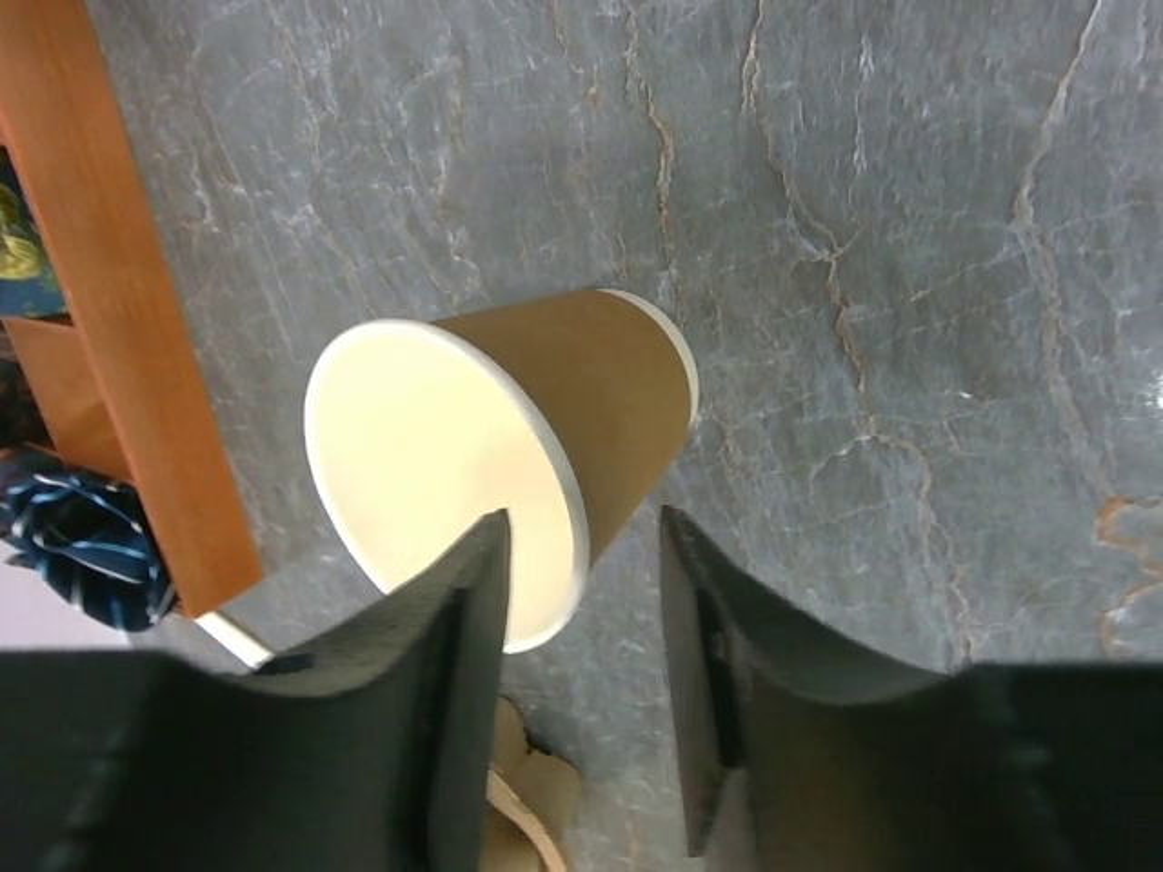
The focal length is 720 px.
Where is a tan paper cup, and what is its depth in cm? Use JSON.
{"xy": [547, 409], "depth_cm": 14.7}
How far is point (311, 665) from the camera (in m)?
0.071
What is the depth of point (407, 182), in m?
0.257
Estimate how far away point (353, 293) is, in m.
0.295
